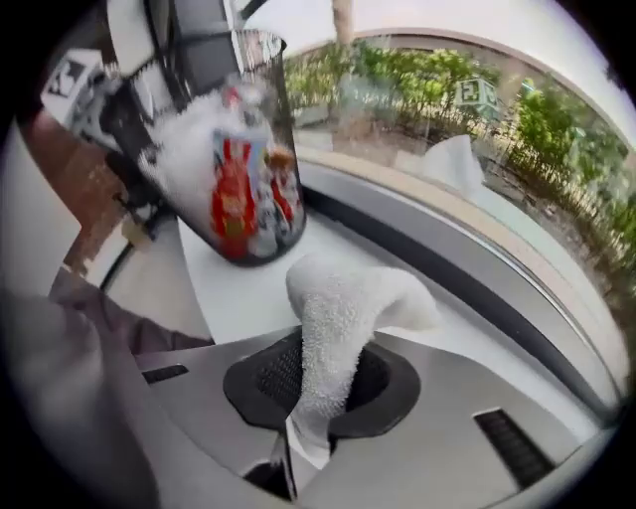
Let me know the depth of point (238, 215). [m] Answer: 0.165 meters
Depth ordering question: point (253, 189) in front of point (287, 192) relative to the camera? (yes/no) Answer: Yes
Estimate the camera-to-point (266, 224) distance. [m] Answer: 0.189 meters
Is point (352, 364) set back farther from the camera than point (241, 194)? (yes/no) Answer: No
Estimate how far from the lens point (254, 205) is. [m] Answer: 0.167 meters
